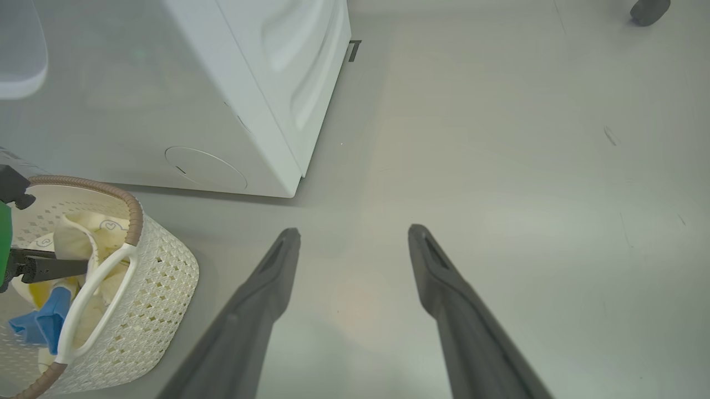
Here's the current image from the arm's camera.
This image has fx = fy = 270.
- Work out how far the white washing machine @ [267, 83] is from the basket @ [161, 287]. Answer in a sentence.
- The distance from the white washing machine @ [267, 83] to the basket @ [161, 287] is 26.2 cm.
- Give the depth of the basket @ [161, 287] relative to the camera. Answer in a sentence.
- The basket @ [161, 287] has a depth from the camera of 30.9 cm.
- distance from camera to pixel [76, 325]? Answer in a sentence.
- Pixel [76, 325] has a depth from the camera of 22.1 cm.
- Depth of the white washing machine @ [267, 83] from the viewer? Answer in a sentence.
- Measured from the camera, the white washing machine @ [267, 83] is 31.0 cm away.
- Need depth of pixel [156, 215] from the camera. Answer in a sentence.
- Pixel [156, 215] appears at a camera distance of 46.8 cm.
- what's the real distance pixel [76, 325] to pixel [637, 105]
Answer in a sentence.
- The estimated distance from pixel [637, 105] to pixel [76, 325] is 78.1 cm.
